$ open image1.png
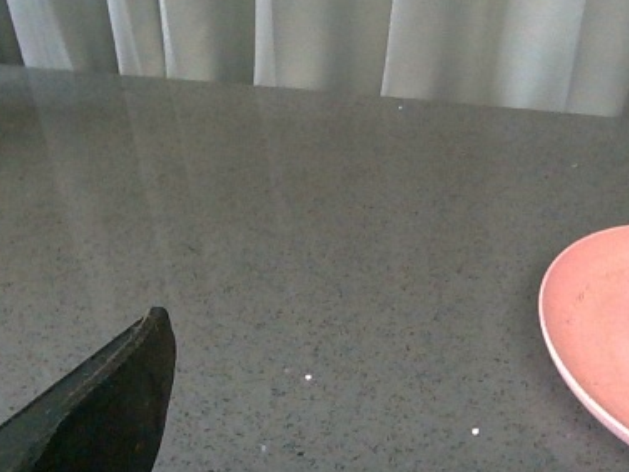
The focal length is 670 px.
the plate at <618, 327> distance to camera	43 cm
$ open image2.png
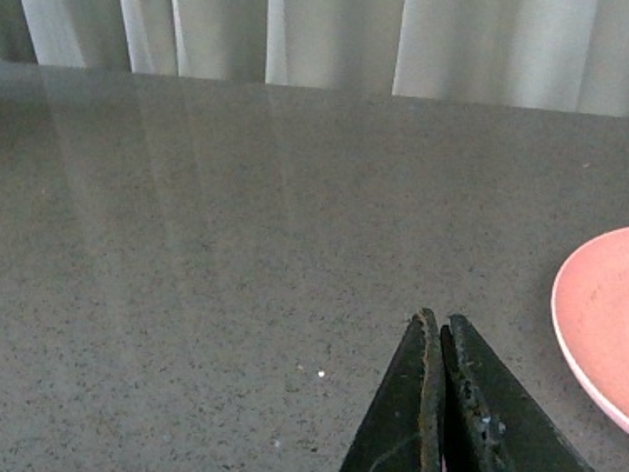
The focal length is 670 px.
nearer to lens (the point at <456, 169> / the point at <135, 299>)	the point at <135, 299>
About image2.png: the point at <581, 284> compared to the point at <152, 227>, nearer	the point at <581, 284>
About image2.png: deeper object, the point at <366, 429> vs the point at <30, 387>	the point at <30, 387>
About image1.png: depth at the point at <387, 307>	46 cm
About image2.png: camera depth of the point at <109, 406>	40 cm
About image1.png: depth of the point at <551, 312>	42 cm
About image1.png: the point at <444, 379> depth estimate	41 cm
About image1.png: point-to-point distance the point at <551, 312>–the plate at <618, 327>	5 cm
